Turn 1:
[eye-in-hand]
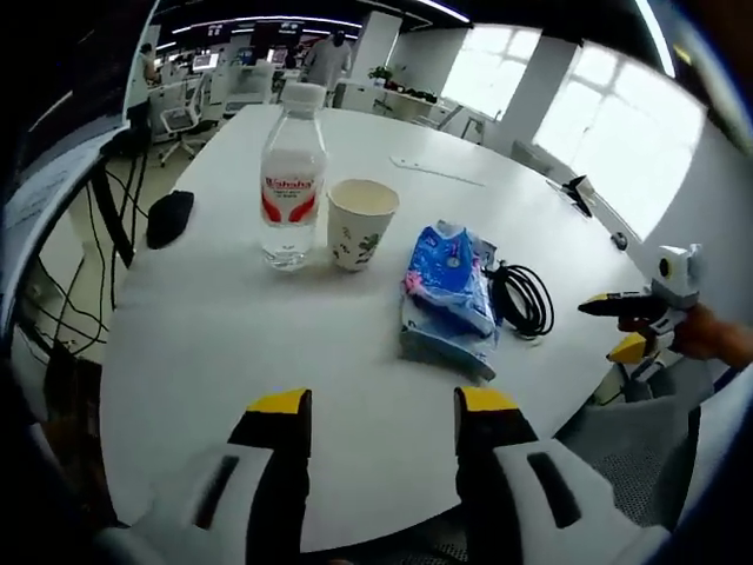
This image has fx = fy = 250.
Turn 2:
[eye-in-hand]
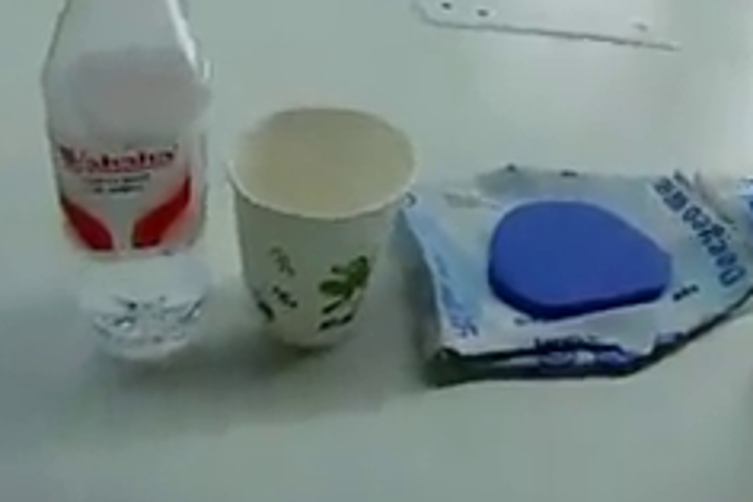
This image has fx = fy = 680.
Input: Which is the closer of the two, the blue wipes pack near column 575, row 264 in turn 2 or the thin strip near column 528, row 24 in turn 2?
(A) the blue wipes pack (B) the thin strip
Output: A
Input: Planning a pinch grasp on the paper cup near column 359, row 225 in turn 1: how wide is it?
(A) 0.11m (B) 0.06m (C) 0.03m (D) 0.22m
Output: B
